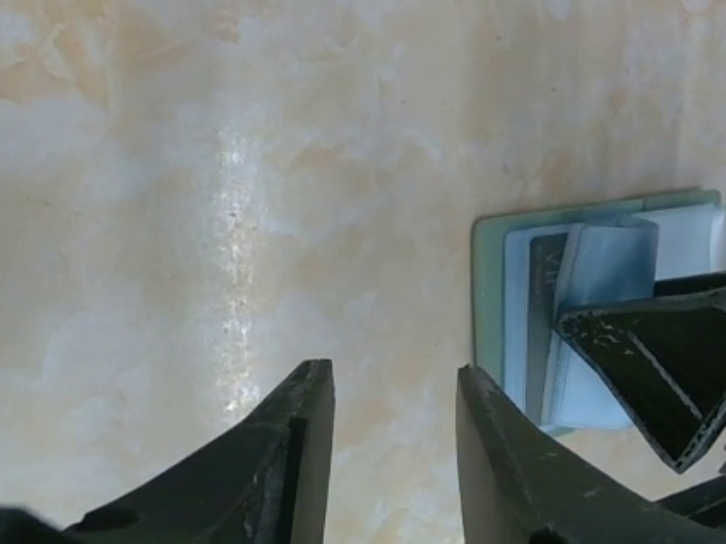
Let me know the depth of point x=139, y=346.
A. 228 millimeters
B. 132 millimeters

A

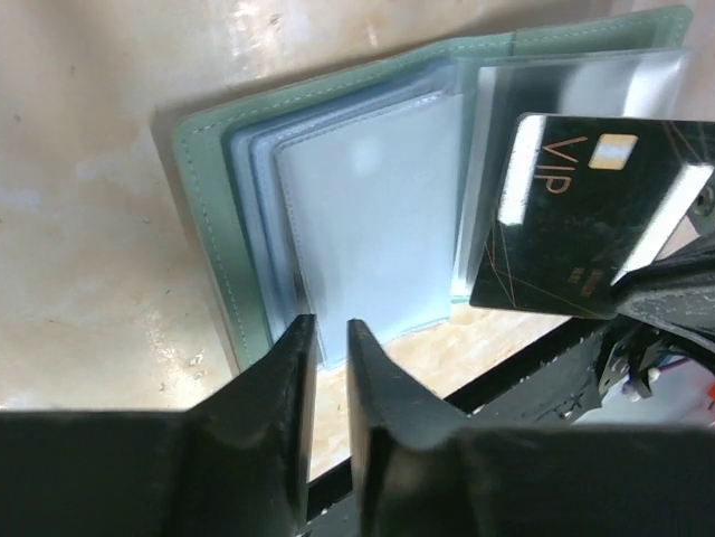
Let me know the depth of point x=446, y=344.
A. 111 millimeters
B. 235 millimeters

B

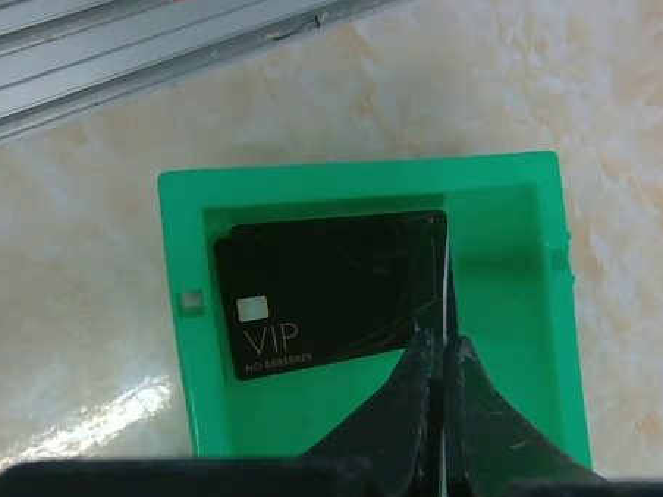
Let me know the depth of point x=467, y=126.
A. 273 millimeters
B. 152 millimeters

A

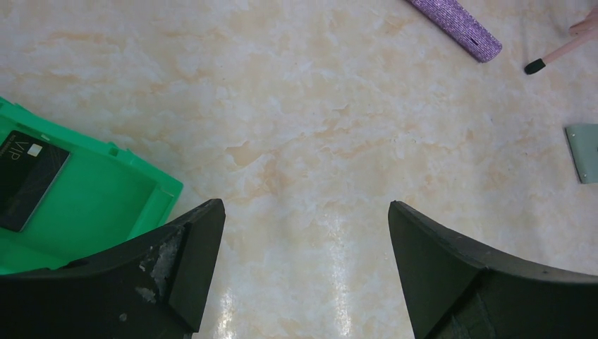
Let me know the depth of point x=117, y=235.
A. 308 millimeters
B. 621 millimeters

A

